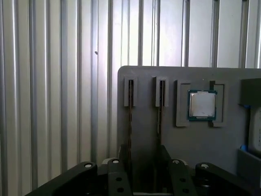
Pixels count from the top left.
Input: Please compute the straight-line distance between the ram seen at (130, 123) and the square silver processor chip seen at (202, 104).
[A] 5.9cm [B] 9.1cm
Output: B
Input: What's the straight distance from the grey parts tray seen at (195, 143) over to the surface at (157, 109)?
[A] 2.9cm [B] 4.4cm [C] 6.9cm
Output: C
Input: How far from the camera would you say the grey parts tray seen at (195, 143) is?
[A] 21.0cm [B] 12.9cm
Output: A
Input: how far is the surface at (250, 38) from the surface at (223, 119) in real life
[A] 7.4cm [B] 11.4cm
Output: B
Input: depth of the square silver processor chip seen at (202, 104)
[A] 36.8cm [B] 19.6cm
Output: B
